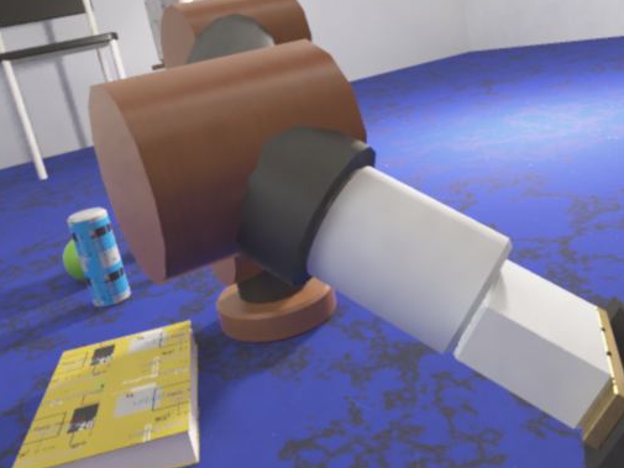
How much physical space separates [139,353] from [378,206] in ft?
1.37

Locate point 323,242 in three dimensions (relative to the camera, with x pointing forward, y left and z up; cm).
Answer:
(27.7, -0.5, -0.4)

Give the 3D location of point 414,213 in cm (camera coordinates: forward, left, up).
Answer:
(27.2, -4.6, 0.9)

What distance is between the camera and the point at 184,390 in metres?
0.53

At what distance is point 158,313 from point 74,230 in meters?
0.16

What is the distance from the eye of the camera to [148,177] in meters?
0.25

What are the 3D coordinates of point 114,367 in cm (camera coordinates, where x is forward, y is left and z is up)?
(59.2, 19.6, -13.2)

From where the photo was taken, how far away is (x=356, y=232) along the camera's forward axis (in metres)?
0.27

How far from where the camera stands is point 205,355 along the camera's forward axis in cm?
64.9

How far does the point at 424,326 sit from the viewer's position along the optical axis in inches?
10.60

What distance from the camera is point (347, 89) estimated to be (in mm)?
301

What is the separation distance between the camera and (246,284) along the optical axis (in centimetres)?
66.3

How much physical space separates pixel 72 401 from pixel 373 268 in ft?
1.29

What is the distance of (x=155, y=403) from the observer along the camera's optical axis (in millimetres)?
515

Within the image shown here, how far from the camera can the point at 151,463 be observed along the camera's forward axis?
1.555 ft

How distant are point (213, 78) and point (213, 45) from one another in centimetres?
14.1

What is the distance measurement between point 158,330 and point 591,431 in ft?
1.68
